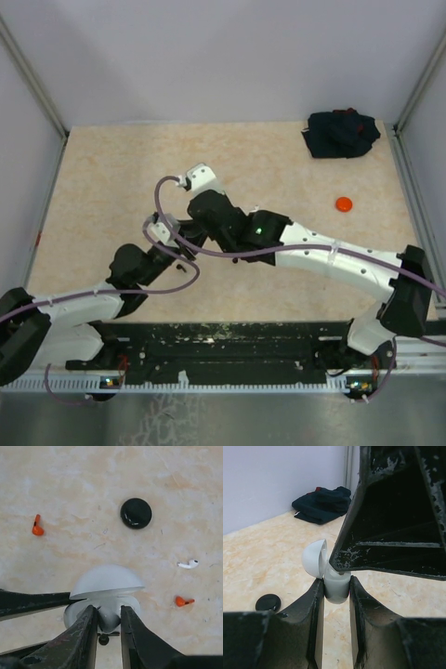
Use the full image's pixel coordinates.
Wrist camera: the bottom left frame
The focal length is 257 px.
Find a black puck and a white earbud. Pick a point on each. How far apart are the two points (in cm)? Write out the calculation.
Black puck: pixel (135, 513), depth ~ 38.6 cm
White earbud: pixel (189, 564), depth ~ 41.0 cm
Difference across the image ~ 11.6 cm
Depth difference = 41.0 - 38.6 = 2.4 cm
Distance = sqrt(difference across the image**2 + depth difference**2) = sqrt(11.6**2 + 2.4**2) = 11.8 cm
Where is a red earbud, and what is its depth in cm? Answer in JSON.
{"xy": [182, 601], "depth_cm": 38.9}
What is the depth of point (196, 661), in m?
0.034
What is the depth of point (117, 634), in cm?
36.8
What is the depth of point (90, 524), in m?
0.389
